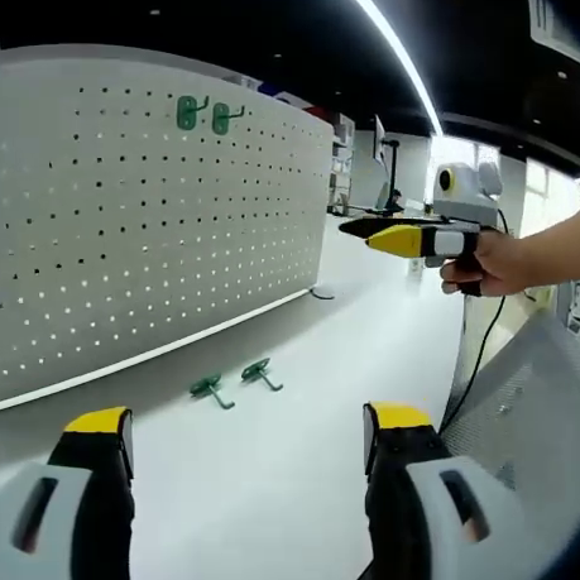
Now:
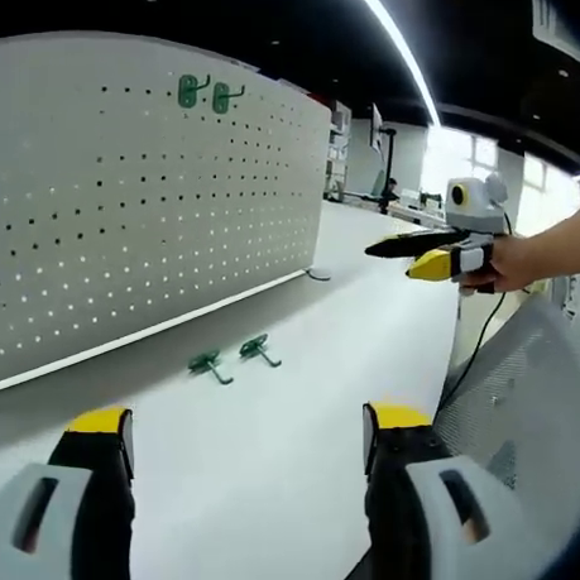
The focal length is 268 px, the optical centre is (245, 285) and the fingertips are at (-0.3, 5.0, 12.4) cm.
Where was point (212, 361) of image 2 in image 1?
[213, 385]
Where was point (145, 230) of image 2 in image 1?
[147, 255]
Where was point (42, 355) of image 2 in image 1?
[45, 376]
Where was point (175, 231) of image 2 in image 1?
[176, 255]
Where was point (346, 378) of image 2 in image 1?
[347, 396]
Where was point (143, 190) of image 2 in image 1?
[144, 214]
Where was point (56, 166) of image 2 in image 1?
[56, 188]
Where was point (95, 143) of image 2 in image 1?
[94, 166]
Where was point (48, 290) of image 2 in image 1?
[51, 313]
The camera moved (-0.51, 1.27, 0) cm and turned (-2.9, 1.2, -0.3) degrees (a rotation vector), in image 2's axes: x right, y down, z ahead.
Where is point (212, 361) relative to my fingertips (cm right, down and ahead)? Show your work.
Same point in image 1: (213, 385)
Lens distortion: small
Corrected for the turn = (213, 385) rotated by (2.9, -1.2, 0.3) degrees = (207, 370)
Parallax in y = 370 − 361 = 9 px, too small to triangulate
Estimated depth ≈ 30.8 cm
Right of the camera ≈ -4.0 cm
Down from the camera ≈ 9.0 cm
Offset = (right, down, depth) − fingertips = (-4.0, 9.0, 30.8) − (-0.3, 5.0, 12.4) = (-3.7, 4.0, 18.4) cm
Between the fingers? no
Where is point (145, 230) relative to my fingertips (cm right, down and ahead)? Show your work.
Same point in image 1: (147, 255)
Lens distortion: too large to triangulate
Estimated depth ≈ 29.3 cm
Right of the camera ≈ -11.6 cm
Down from the camera ≈ -6.4 cm
Offset = (right, down, depth) − fingertips = (-11.6, -6.4, 29.3) − (-0.3, 5.0, 12.4) = (-11.3, -11.4, 16.9) cm
Between the fingers? no
